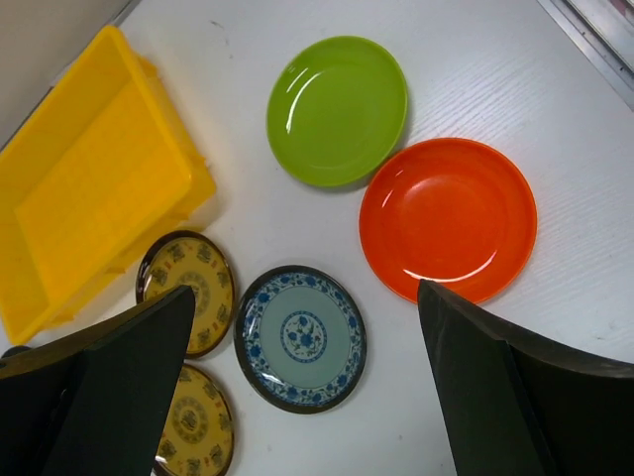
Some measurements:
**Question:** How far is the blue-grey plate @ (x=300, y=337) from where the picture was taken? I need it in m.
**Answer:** 0.409 m

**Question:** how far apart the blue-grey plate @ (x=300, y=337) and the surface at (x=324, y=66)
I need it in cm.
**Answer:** 28.3 cm

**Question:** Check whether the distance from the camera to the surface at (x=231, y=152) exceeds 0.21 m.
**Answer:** Yes

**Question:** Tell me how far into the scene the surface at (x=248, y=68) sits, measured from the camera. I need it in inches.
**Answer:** 17.7 in

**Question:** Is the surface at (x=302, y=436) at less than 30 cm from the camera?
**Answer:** No

